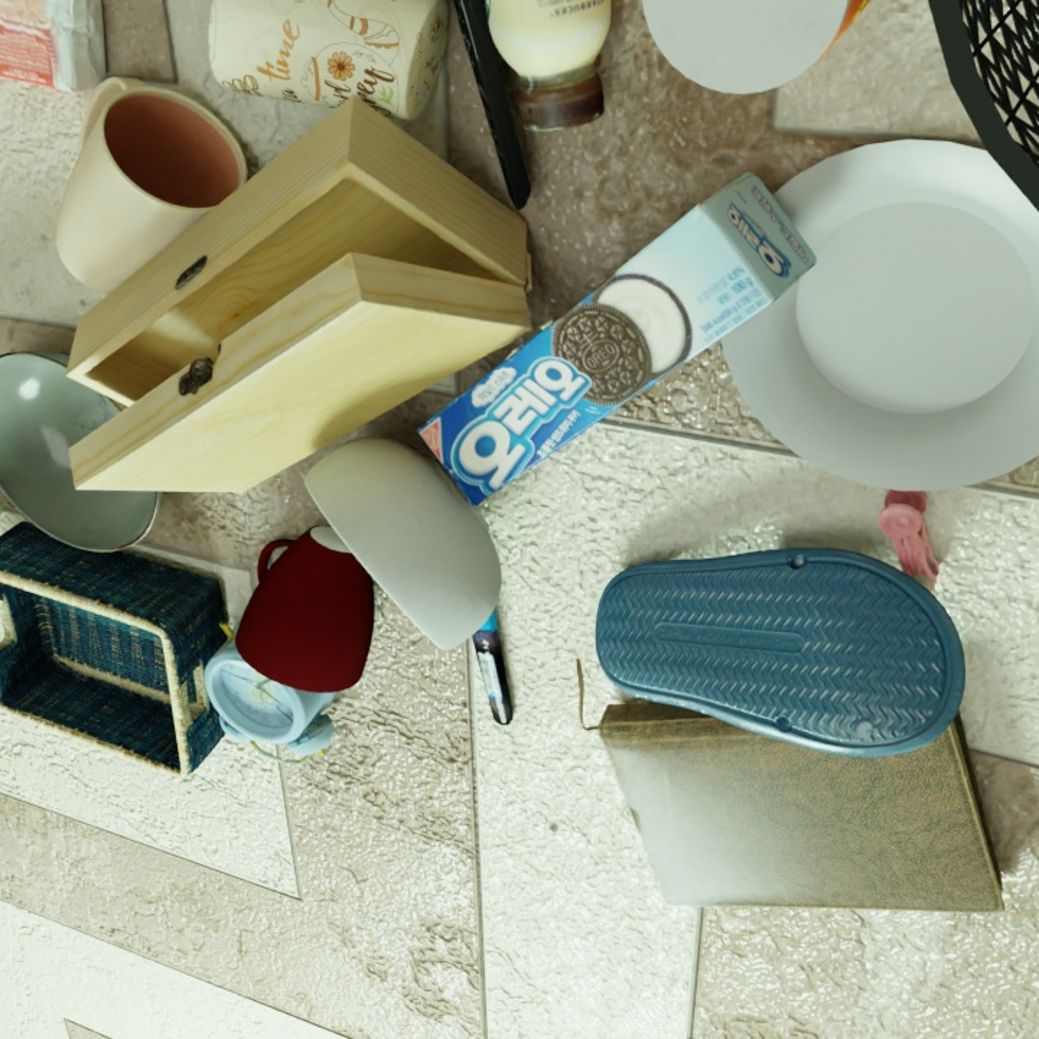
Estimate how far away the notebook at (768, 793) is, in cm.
78.4
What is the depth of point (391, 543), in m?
0.73
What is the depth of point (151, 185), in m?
0.71
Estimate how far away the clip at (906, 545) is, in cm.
67.0
